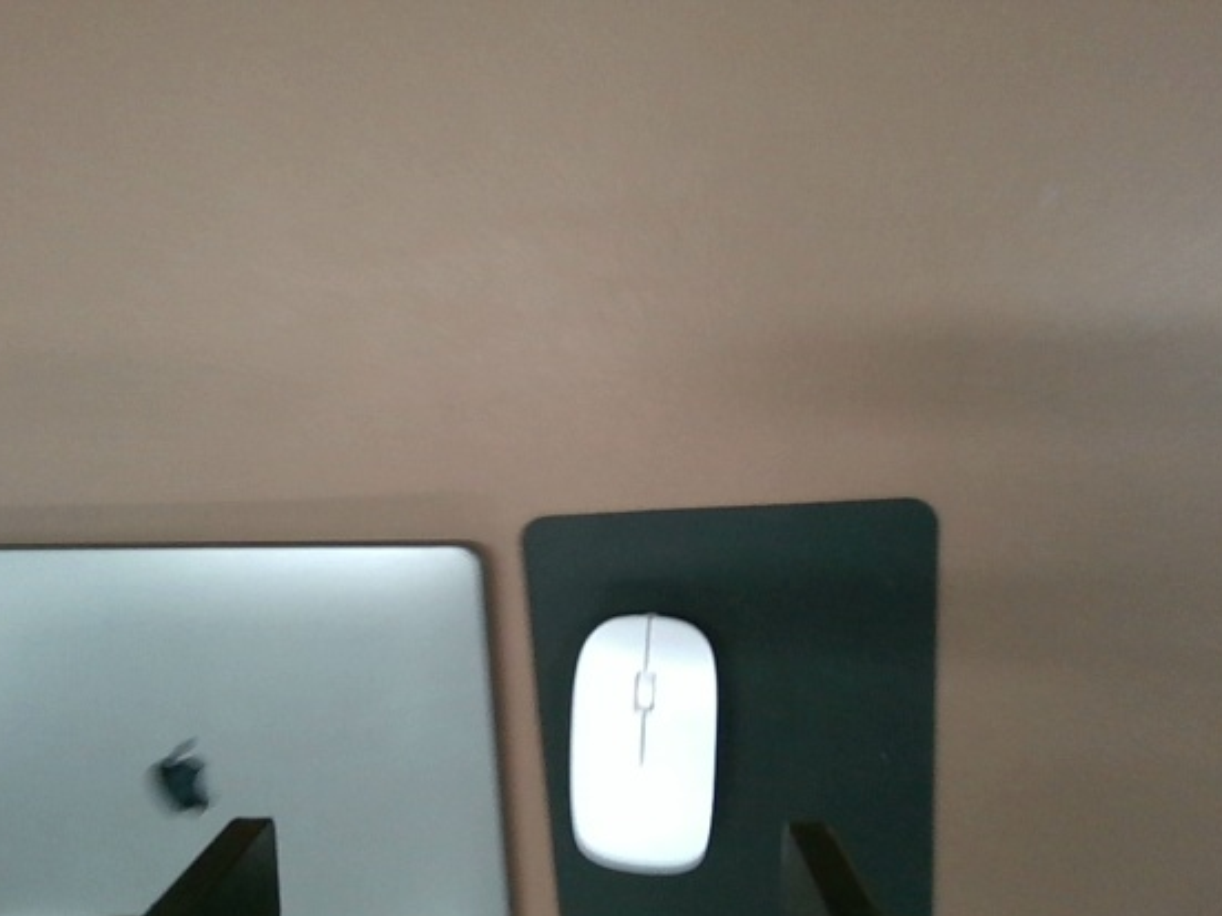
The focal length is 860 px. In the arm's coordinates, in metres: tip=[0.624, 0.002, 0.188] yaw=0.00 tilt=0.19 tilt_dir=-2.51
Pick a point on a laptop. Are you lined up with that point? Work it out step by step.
Laptop: pixel (200, 744)
Where the gripper would land: (631, 600)
Error right in the image ≈ -0.197 m
Error up in the image ≈ -0.073 m
Image right, in the arm's axes = (cos(yaw), sin(yaw)) = (cos(0.00), sin(0.00)) = (1.000, 0.000)
Image up, in the arm's axes = (-sin(yaw), cos(yaw)) = (0.000, 1.000)
Move = error right × image right + error up × image up = -0.197 × (1.000, 0.000) + (-0.073) × (0.000, 1.000) = (-0.197, -0.073) m
Goal = tip + move = (0.624, 0.002) + (-0.197, -0.073) = (0.427, -0.071) m
Length of the move = √((-0.197)² + (-0.073)²) = 0.210 m
Lined up (within 0.02 m)? 0.210 ≥ 0.02, so no
